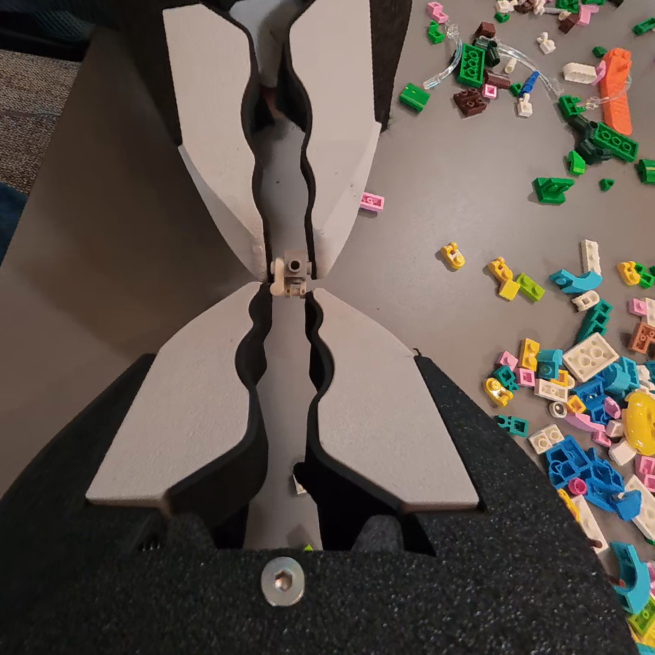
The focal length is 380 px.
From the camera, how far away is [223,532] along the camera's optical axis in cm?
15.0

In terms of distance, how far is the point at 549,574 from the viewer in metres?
0.059

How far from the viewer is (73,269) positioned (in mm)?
160

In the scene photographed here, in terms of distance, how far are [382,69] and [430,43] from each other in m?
0.188

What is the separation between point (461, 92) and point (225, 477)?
27.7 centimetres

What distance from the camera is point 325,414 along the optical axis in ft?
0.259

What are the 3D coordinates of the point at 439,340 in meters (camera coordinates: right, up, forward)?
(0.055, -0.006, 0.202)

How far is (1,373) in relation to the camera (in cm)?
14.1

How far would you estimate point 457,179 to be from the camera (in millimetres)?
237

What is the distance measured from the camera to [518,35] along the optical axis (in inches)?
11.47

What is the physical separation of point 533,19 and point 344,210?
0.969 ft

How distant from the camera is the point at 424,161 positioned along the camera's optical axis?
0.767 ft

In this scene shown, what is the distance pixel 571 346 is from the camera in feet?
0.735

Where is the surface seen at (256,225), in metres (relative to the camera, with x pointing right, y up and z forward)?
(-0.026, 0.035, 0.127)

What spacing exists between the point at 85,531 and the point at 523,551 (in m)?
0.066

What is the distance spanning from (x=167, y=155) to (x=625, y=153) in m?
0.294

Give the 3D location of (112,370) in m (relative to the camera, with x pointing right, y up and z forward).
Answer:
(-0.094, -0.018, 0.153)
